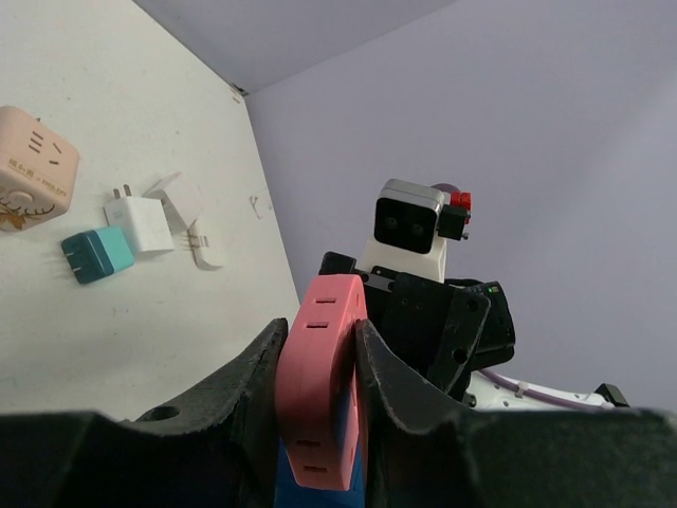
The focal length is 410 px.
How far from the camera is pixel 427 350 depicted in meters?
0.262

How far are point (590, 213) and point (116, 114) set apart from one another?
765 millimetres

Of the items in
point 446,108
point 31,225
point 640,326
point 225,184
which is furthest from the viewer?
point 446,108

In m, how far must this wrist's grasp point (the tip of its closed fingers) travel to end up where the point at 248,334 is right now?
0.460

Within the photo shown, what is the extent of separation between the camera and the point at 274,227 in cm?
81.2

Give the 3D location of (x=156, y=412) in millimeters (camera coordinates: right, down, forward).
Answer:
(-35, 28, 75)

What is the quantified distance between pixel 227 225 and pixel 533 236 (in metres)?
0.551

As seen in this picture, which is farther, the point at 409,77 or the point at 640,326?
the point at 409,77

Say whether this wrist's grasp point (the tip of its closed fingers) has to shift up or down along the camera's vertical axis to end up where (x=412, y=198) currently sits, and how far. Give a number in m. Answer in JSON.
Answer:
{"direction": "up", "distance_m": 0.062}

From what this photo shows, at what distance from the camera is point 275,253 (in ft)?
2.548

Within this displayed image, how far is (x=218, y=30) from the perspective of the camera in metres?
0.703

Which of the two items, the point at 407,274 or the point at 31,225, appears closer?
the point at 407,274

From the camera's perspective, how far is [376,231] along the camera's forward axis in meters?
0.288

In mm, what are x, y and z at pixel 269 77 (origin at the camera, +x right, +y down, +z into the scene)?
(-164, -386, 884)

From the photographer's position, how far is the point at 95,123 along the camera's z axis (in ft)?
1.377

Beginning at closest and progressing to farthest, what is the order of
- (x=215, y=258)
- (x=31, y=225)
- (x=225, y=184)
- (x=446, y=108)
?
(x=31, y=225) < (x=215, y=258) < (x=225, y=184) < (x=446, y=108)

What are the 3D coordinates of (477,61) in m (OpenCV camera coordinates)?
(0.263, -0.388, 0.814)

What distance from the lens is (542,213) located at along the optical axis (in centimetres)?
76.8

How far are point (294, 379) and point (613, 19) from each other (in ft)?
3.096

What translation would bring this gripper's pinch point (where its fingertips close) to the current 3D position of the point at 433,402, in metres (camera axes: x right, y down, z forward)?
(0.025, 0.003, -0.071)

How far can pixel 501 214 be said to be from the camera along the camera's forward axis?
0.787 meters

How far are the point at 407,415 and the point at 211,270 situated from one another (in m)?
0.509

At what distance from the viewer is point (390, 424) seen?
0.063 m

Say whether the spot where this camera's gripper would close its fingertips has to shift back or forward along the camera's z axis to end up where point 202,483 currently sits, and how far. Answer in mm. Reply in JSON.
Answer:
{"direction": "back", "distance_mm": 95}

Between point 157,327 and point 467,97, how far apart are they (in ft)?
2.312

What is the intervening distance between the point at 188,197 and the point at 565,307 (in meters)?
0.665
